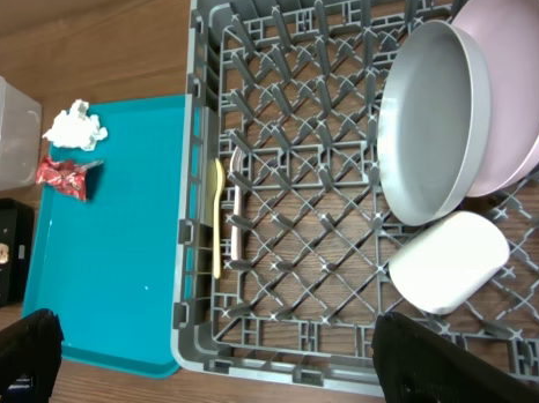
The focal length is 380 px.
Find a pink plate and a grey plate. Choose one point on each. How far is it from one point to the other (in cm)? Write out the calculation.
Pink plate: pixel (514, 20), depth ≈ 31.0 cm
Grey plate: pixel (434, 114), depth ≈ 35.4 cm
Offset in the image plane ≈ 8.1 cm
Depth offset = 35.4 - 31.0 = 4.4 cm
Distance = √(offset in the image plane² + depth offset²) = √(8.1² + 4.4²) = 9.2 cm
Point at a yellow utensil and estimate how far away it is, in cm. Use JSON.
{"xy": [218, 164], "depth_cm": 50.7}
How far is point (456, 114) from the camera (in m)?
0.321
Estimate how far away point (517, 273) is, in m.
0.385
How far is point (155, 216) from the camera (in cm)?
57.0
